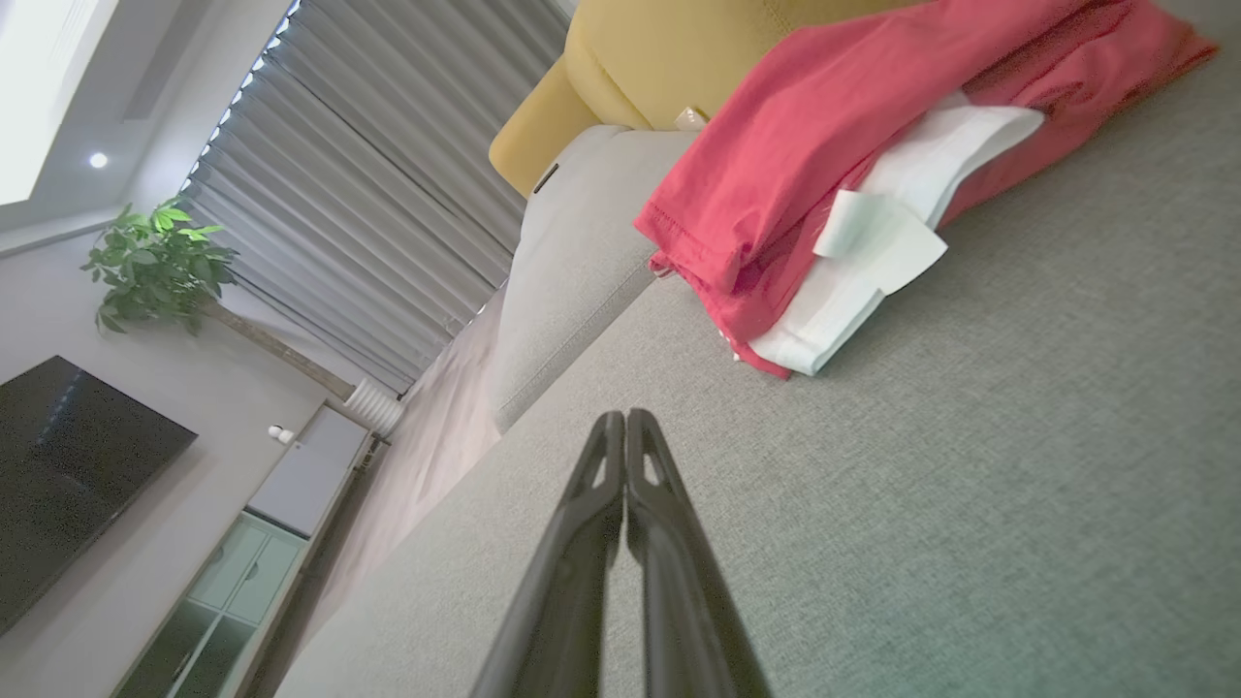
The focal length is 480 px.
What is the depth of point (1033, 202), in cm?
17.8
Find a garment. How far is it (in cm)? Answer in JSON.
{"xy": [823, 166], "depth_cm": 19.0}
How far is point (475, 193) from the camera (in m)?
3.484
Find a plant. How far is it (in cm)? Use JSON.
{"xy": [159, 262], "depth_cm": 259.4}
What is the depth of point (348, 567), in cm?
208.3
